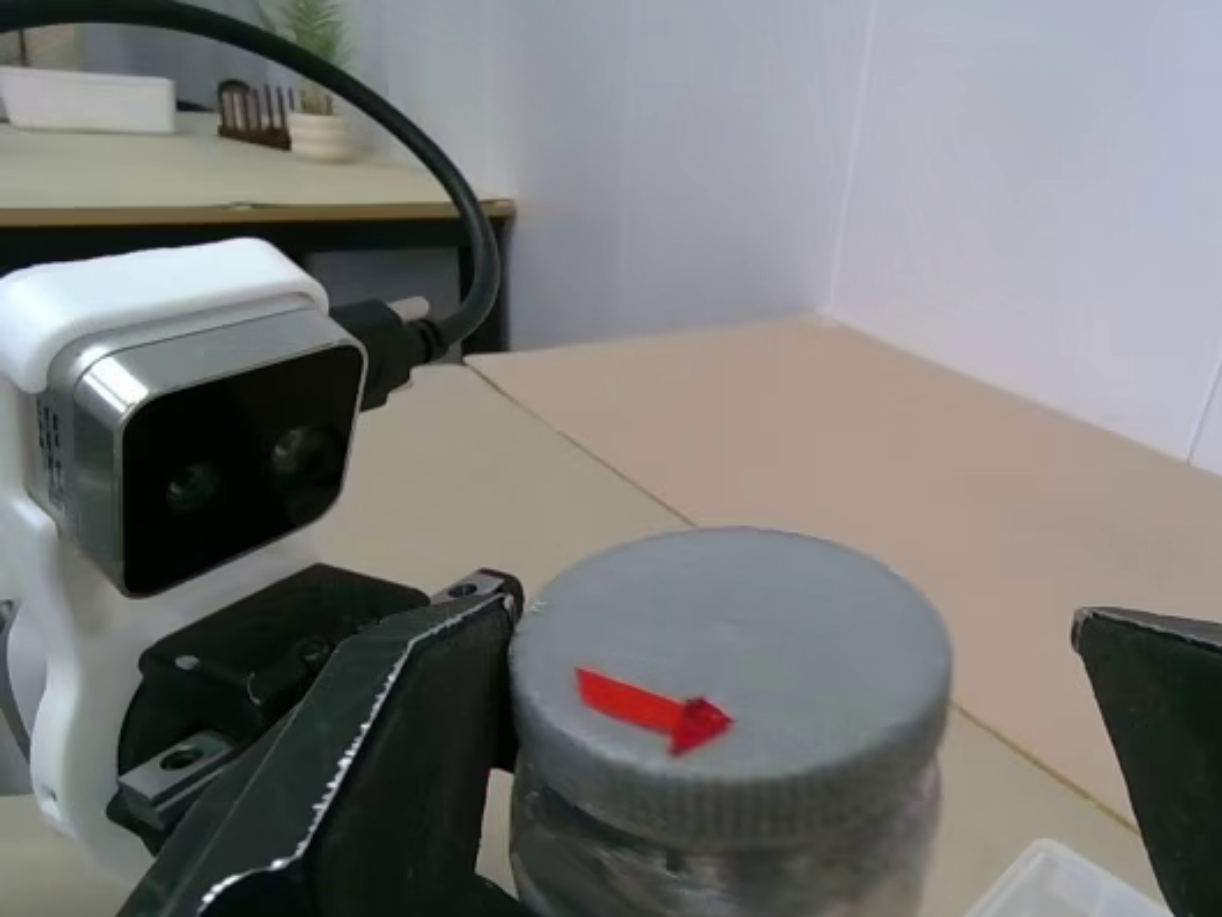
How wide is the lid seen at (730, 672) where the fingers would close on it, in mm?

I'd put it at 45 millimeters.

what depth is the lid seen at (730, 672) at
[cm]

About 9.6 centimeters.

